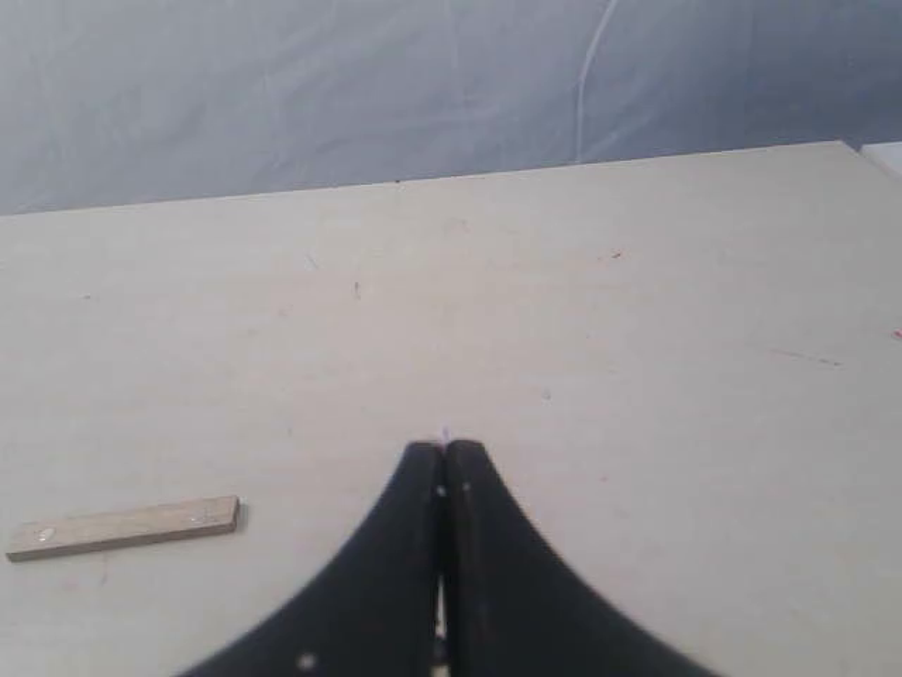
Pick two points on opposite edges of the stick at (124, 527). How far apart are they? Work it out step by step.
Actual size: about 2.0 cm
Opposite edges: (122, 510), (127, 547)
Size in the image = sqrt((127 - 122)^2 + (547 - 510)^2) = 37 px
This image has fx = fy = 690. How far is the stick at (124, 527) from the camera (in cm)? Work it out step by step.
Distance from the camera = focal length * actual size / size in the image = 690 * 2.0 / 37 = 37.3 cm
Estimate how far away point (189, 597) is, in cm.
32.1
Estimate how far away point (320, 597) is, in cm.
7.1
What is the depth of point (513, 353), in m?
0.451
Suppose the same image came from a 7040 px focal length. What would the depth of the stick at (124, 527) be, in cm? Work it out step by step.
Distance from the camera = focal length * actual size / size in the image = 7040 * 2.0 / 37 = 380.5 cm
